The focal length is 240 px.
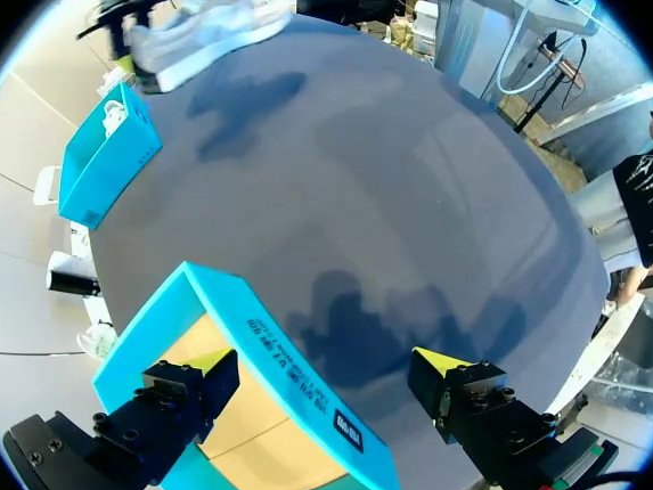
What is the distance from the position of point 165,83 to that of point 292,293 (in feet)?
1.15

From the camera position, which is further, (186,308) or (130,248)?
(130,248)

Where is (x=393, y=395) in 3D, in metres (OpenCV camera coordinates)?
(0.099, 0.218, 0.291)

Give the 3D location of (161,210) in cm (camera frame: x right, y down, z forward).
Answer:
(-33.5, -7.6, 40.5)

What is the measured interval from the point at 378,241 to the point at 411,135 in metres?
0.22

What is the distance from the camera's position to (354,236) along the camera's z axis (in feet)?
1.17

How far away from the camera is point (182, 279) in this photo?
8.91 inches

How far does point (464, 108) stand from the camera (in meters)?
0.41

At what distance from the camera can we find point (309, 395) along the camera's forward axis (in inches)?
8.94

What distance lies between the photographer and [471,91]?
2.172 feet

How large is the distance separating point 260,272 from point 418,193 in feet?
0.92

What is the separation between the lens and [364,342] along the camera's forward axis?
0.32 metres

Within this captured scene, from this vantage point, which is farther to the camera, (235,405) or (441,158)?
(441,158)

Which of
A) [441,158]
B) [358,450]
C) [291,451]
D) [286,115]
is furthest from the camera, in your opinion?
[286,115]

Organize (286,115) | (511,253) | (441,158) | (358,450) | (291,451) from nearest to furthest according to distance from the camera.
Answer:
(358,450) → (291,451) → (511,253) → (441,158) → (286,115)

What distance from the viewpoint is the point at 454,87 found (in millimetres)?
425

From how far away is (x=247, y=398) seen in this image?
0.991ft

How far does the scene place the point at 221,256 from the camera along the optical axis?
0.37 metres

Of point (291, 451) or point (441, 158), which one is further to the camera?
point (441, 158)

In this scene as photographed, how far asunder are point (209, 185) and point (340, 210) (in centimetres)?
24.9

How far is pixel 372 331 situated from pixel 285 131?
0.38 m

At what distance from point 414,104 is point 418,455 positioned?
2.135 feet

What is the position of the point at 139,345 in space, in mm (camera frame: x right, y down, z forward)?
(-267, 138, 244)
